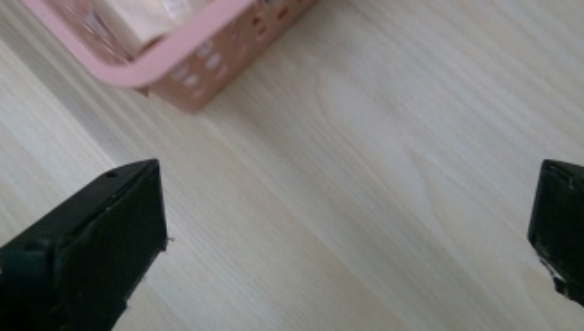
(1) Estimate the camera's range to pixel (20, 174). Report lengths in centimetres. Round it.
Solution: 23
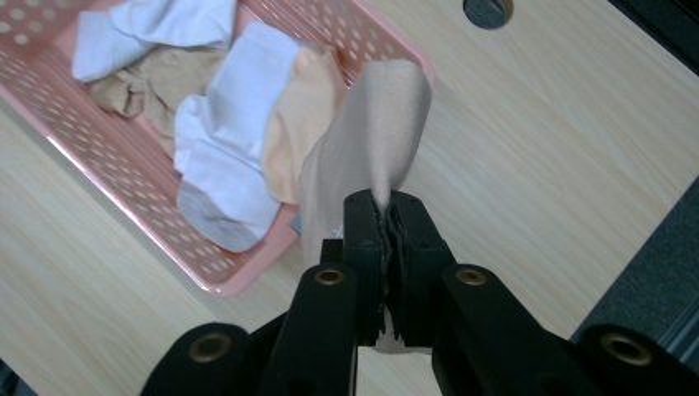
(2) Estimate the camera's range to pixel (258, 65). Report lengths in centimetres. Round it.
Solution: 31
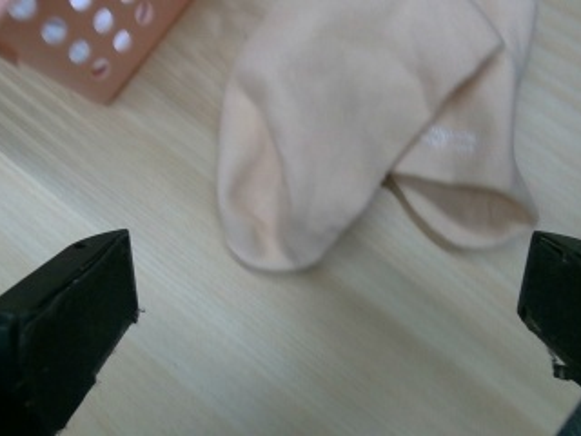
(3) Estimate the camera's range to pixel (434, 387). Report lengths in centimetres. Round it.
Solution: 17
